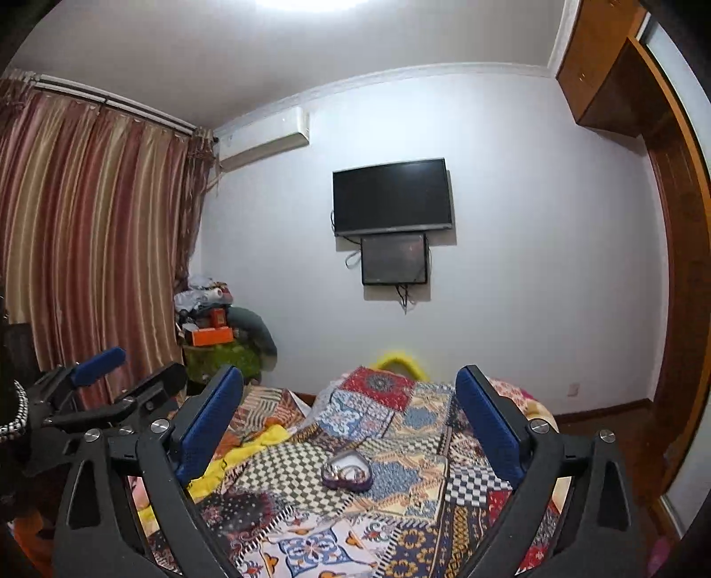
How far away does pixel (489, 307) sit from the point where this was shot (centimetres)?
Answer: 145.4 cm
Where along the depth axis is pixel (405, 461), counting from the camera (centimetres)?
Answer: 51.5 cm
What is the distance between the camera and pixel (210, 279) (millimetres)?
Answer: 2135 mm
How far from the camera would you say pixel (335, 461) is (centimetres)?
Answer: 49.6 cm
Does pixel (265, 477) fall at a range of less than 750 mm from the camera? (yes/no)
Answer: yes
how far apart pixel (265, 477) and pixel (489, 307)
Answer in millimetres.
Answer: 1448 mm
